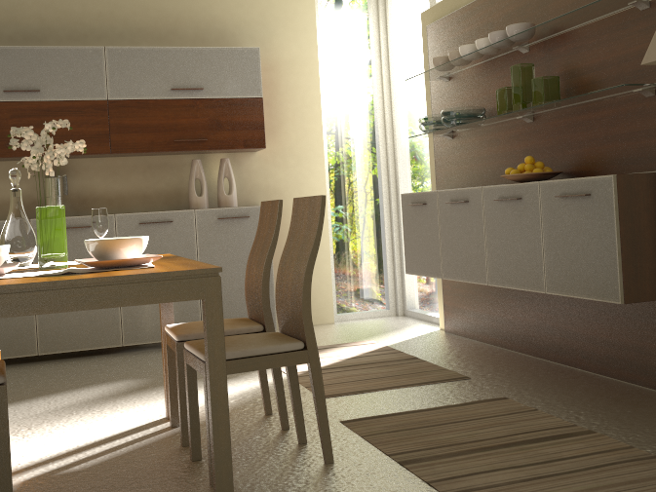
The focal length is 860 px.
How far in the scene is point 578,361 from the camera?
15.5 ft

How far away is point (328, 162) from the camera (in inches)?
288

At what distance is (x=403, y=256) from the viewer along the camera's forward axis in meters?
7.41

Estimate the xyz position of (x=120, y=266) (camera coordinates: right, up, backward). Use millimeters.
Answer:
(-752, -73, -3173)

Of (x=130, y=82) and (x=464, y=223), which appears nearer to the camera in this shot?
(x=464, y=223)

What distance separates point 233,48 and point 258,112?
1.72ft

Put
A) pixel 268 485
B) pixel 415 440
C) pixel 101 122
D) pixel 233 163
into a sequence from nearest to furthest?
pixel 268 485, pixel 415 440, pixel 101 122, pixel 233 163

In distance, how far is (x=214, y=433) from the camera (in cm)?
293

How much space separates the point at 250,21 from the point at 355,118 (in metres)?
1.20

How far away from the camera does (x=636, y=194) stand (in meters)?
3.77

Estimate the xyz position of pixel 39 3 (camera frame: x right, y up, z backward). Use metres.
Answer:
(-2.16, 1.82, -6.48)

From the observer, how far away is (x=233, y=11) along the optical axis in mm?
6920

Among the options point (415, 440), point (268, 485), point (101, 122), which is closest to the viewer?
point (268, 485)

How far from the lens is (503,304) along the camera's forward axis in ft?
18.0

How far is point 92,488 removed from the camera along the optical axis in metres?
3.22

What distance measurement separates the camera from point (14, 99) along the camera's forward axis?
20.1 feet

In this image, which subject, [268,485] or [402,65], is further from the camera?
[402,65]

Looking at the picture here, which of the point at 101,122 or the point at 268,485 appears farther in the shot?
the point at 101,122

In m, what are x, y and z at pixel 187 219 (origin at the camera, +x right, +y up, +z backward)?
(-1.05, 0.20, -6.51)

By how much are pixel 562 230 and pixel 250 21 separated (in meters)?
3.76

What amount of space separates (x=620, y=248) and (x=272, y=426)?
1.74m

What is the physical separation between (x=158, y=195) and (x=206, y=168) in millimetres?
432

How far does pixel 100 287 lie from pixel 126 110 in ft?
12.5
